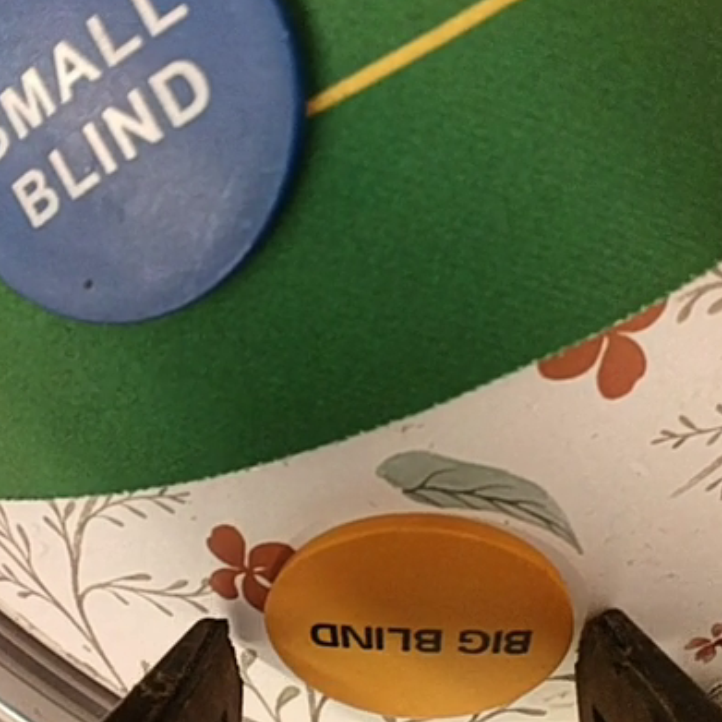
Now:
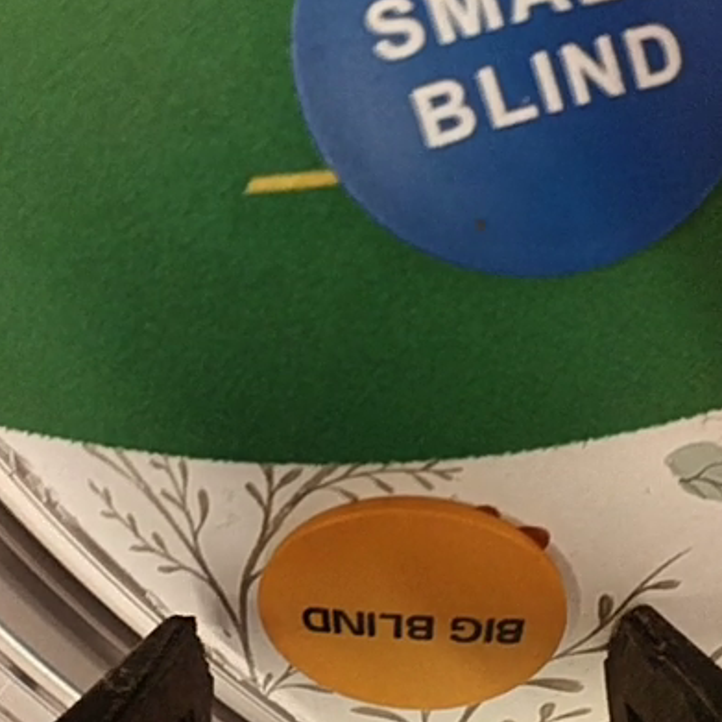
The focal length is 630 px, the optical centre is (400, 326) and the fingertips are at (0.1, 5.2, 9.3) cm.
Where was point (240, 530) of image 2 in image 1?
[54, 557]
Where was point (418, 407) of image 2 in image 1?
[122, 442]
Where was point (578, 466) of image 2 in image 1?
[287, 484]
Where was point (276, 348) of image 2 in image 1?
[11, 404]
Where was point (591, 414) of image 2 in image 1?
[265, 436]
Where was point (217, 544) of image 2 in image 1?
[46, 570]
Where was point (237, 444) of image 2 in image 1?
[17, 485]
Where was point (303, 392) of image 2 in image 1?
[40, 438]
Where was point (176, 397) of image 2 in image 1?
out of view
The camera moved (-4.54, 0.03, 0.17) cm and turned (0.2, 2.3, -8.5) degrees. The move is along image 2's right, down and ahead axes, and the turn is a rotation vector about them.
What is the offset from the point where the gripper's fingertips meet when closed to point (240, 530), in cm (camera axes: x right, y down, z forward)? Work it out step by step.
Same point in image 1: (54, 557)
Lens distortion: too large to triangulate
Estimated depth ≈ 9.0 cm
Right of the camera ≈ -2.4 cm
Down from the camera ≈ 3.1 cm
From the fingertips = (right, down, depth) − fingertips = (-2.4, 3.1, 9.0) − (0.1, 5.2, 9.3) = (-2.5, -2.1, -0.3) cm
Would the fingertips close on that exact spot? no
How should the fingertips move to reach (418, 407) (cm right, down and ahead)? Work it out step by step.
Same point in image 1: (122, 442)
Lens distortion: large, but it mostly cancels out here
Without the rotation = (122, 442) rotated by (-0.2, -2.3, 8.5) degrees = (76, 401)
Parallax in x = 76 − 418 = -342 px
Pixels from centre = 76 − 400 = -324 px
Depth = (focal length × move right − pixels from centre × move ahead) ÷ parallax = (630 × (-4.54) − (-324) × 0.17) ÷ (-342) = (-2860.2 − (-55.08)) ÷ (-342) = -2805.12 ÷ (-342) = 8.2 cm
Right of the camera = (x − centre x) × depth ÷ focal length = (418 − 400) × 8.2 ÷ 630 = 0.2 cm
Down from the camera = (y − centre y) × depth ÷ focal length = (407 − 326) × 8.2 ÷ 630 = 1.1 cm
From the fingertips = (right, down, depth) − fingertips = (0.2, 1.1, 8.2) − (0.1, 5.2, 9.3) = (0.1, -4.1, -1.1) cm
Would the fingertips close on that exact spot? no
